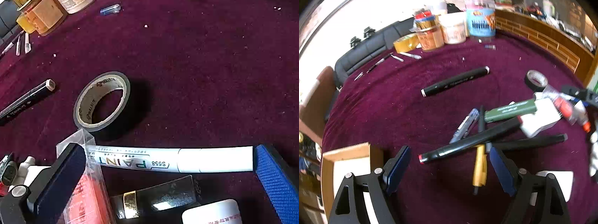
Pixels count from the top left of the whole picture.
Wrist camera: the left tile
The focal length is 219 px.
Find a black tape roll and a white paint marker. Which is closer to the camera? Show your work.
Black tape roll: at (103, 104), depth ≈ 18.9 cm
White paint marker: at (172, 160), depth ≈ 11.9 cm
Depths: 11.9 < 18.9
Closer to the camera: white paint marker
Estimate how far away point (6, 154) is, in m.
0.202
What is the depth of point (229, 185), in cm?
10.8
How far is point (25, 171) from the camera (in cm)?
14.7
